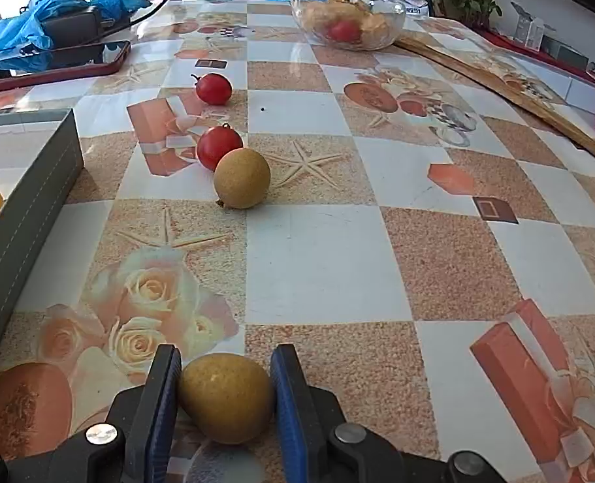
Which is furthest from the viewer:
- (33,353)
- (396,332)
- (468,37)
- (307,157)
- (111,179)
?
(468,37)

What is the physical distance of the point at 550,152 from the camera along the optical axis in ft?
0.915

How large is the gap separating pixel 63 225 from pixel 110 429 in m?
0.123

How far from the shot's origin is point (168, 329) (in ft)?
0.427

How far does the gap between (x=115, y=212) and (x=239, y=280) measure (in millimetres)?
68

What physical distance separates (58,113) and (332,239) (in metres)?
0.149

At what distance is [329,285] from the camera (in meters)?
0.154

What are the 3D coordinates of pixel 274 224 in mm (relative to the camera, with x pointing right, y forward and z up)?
(-10, 175, 8)

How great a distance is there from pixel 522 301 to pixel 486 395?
56 millimetres

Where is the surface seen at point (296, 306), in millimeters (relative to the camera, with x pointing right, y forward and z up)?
(0, 145, -23)

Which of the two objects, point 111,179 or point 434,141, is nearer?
point 111,179

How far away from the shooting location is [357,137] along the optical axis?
23.8 cm

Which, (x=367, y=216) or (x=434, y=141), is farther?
(x=434, y=141)

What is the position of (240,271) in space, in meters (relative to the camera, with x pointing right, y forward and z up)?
(-0.022, 0.153, -0.011)

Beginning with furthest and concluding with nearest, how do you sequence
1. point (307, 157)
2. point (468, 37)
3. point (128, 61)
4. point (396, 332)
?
1. point (468, 37)
2. point (128, 61)
3. point (307, 157)
4. point (396, 332)

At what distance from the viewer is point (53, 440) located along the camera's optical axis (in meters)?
0.094

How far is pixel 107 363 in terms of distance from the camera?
4.60 inches

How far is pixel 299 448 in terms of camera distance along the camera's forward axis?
73mm

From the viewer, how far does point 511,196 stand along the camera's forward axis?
218 millimetres

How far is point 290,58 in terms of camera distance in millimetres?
332

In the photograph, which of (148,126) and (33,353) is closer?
(33,353)

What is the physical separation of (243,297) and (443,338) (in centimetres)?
7.8

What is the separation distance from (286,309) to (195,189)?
7.8cm
